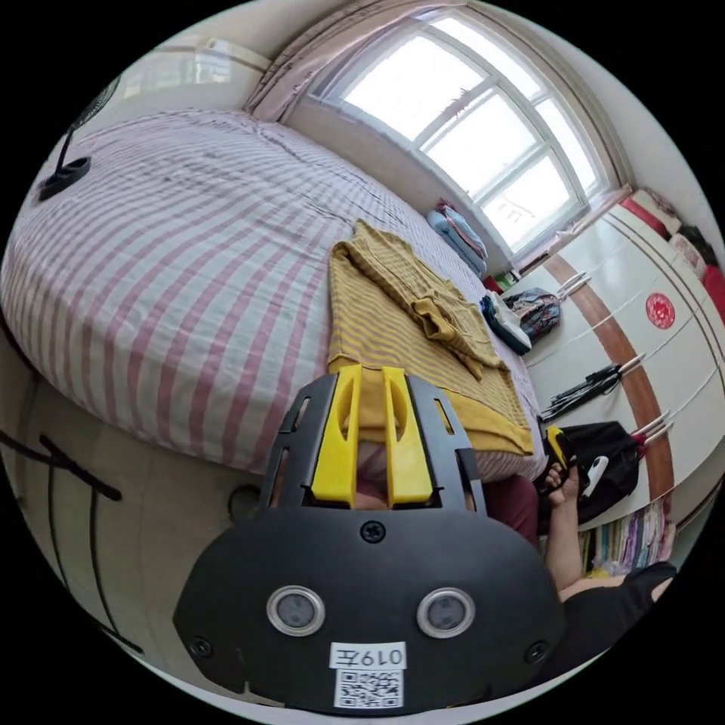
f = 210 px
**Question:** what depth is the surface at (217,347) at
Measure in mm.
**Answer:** 199

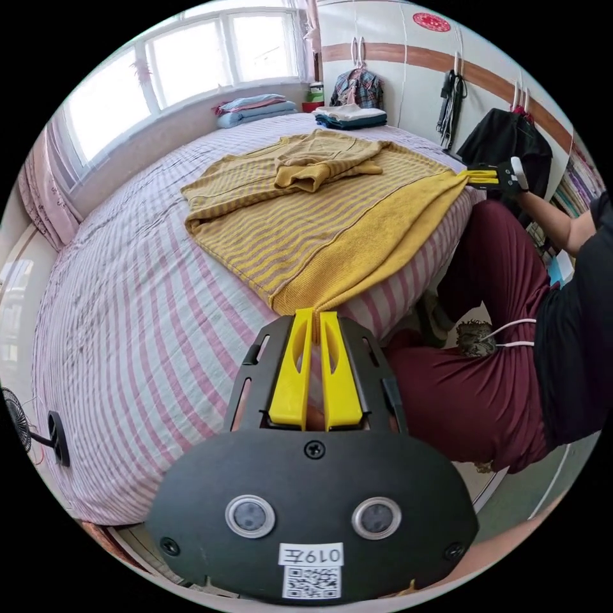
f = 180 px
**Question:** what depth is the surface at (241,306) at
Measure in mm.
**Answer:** 254

